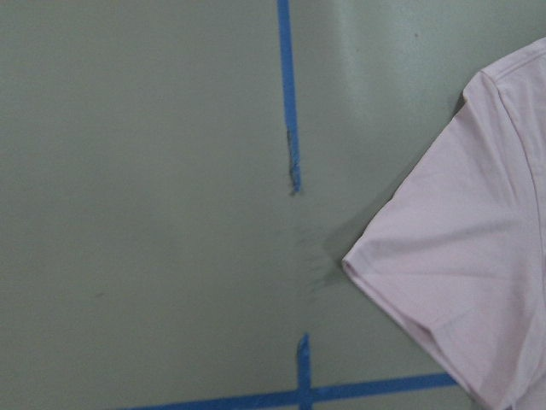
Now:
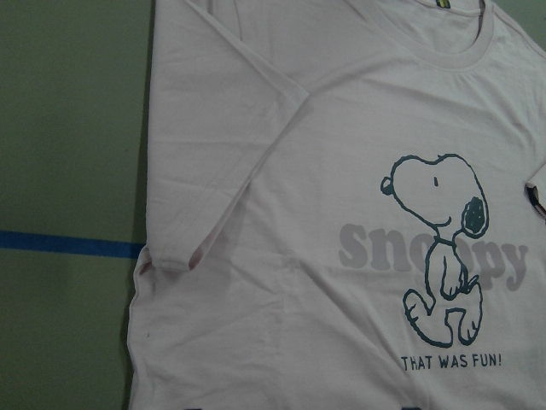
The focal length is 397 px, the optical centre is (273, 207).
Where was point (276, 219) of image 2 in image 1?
out of view
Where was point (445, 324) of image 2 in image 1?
out of view
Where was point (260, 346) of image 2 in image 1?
out of view
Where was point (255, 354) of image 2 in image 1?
out of view
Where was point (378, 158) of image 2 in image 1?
out of view
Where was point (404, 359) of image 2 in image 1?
out of view
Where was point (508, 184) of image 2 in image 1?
out of view
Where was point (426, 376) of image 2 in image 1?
out of view
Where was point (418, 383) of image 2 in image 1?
out of view
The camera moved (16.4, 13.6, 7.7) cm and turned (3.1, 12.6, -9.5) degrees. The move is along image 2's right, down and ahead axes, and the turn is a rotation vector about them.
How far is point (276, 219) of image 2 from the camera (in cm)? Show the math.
Match in image 1: out of view, so can't triangulate
Depth ~ 29.3 cm
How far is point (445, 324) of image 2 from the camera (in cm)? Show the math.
Match in image 1: out of view, so can't triangulate
Depth ~ 33.3 cm
